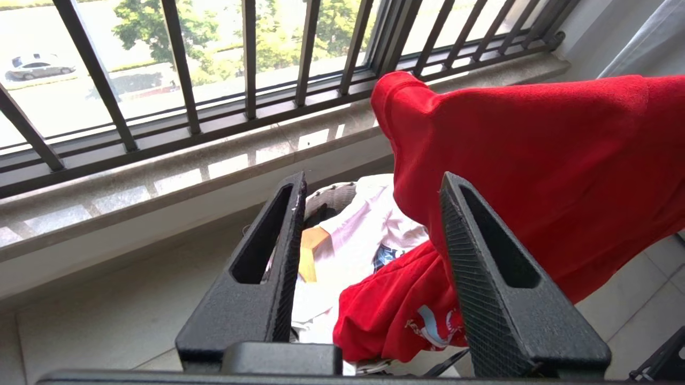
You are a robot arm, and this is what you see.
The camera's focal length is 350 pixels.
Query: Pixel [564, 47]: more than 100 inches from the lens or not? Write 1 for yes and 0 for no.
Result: 0
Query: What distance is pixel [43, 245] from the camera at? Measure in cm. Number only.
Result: 66.5
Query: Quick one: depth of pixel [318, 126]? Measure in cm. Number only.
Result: 93.6
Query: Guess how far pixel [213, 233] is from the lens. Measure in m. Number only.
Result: 1.008
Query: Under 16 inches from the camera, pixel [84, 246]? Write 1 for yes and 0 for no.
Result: 0
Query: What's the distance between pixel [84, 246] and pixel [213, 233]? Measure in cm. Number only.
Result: 32.2
